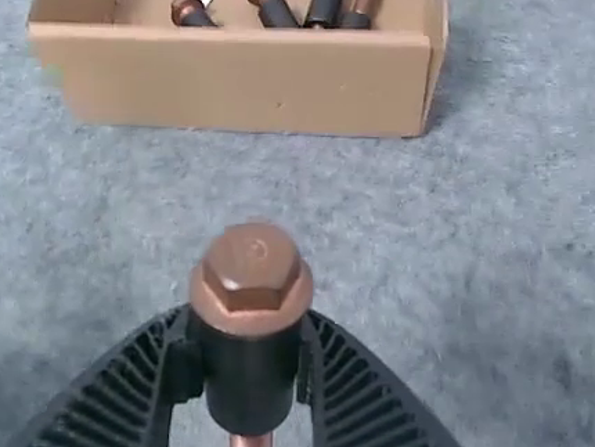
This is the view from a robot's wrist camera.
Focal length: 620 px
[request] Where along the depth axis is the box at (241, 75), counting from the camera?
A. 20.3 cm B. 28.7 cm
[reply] B
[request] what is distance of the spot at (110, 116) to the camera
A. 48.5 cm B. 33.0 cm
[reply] B
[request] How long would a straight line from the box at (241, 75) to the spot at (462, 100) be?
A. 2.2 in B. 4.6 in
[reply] B
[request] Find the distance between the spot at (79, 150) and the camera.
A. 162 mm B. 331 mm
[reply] B
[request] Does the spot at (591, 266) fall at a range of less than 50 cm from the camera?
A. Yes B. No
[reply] A
